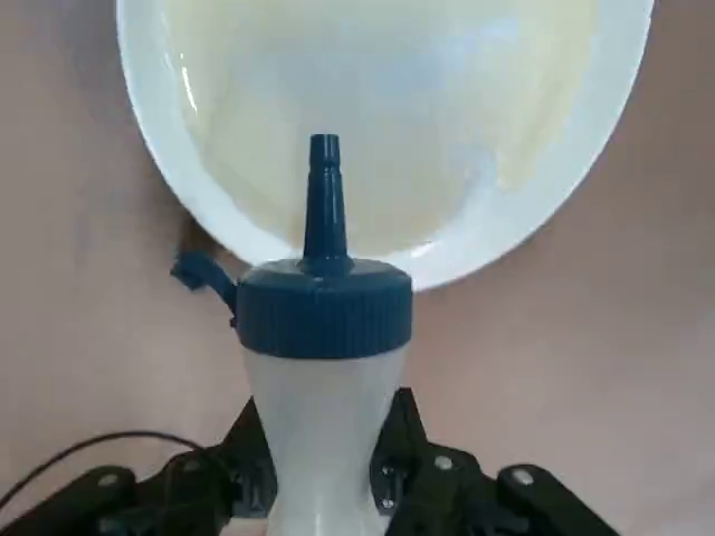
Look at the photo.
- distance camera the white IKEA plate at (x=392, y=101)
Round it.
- 18 cm
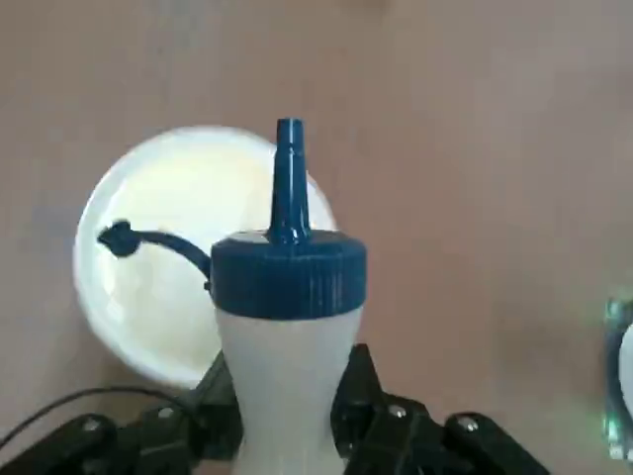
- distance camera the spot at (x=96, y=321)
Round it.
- 23 cm
